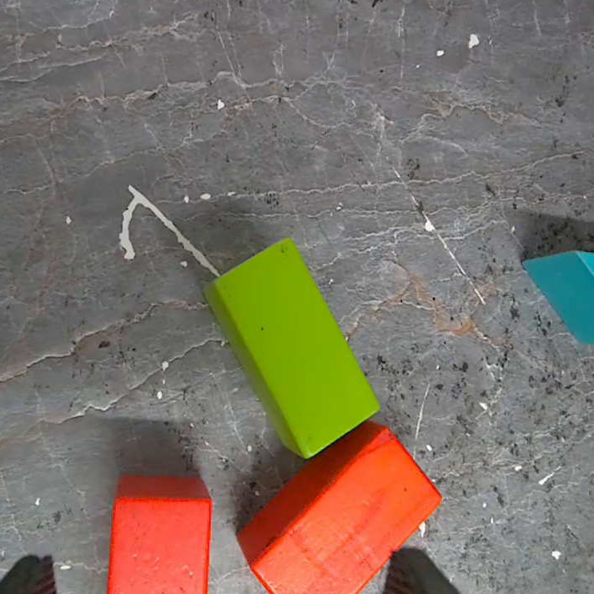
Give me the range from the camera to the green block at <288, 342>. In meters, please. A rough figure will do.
0.18 meters.
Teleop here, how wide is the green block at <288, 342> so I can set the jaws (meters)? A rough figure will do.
0.03 meters.
